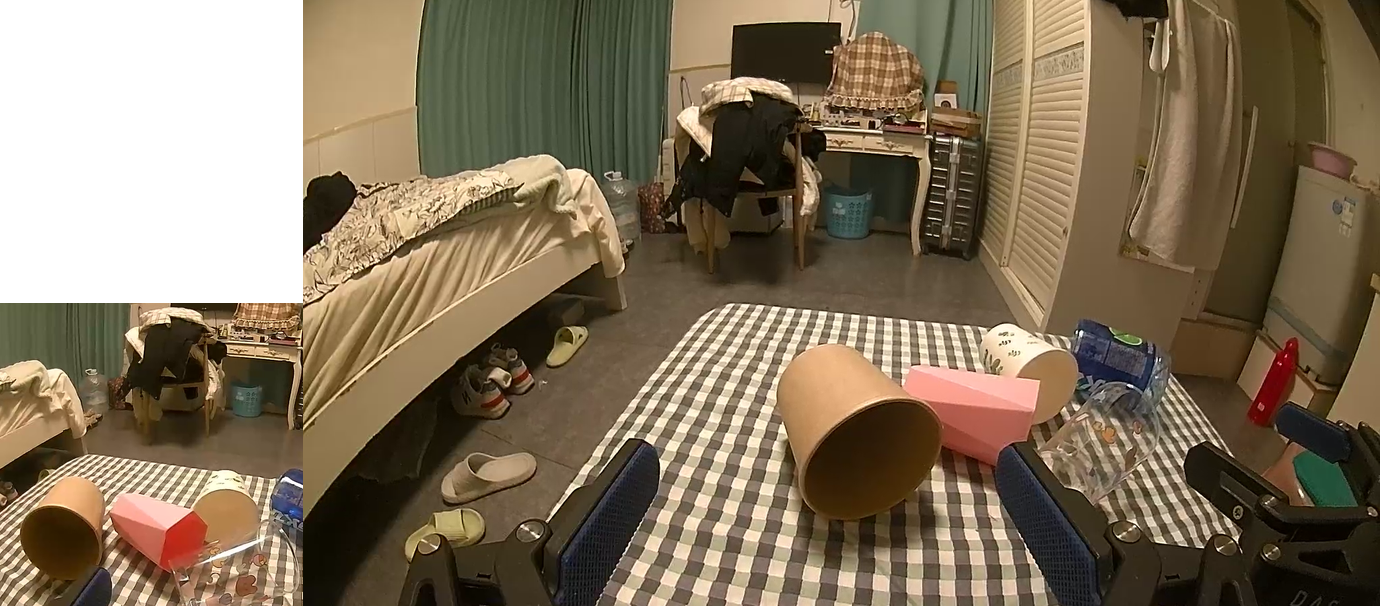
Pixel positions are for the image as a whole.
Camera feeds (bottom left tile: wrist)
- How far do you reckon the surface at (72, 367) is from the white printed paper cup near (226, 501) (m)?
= 3.825
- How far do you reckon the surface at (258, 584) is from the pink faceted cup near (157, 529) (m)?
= 0.101
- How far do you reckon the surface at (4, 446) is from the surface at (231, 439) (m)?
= 1.509
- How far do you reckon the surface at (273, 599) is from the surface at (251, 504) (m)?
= 0.100
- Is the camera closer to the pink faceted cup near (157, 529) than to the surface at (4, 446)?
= Yes
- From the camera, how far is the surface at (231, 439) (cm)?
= 200.5
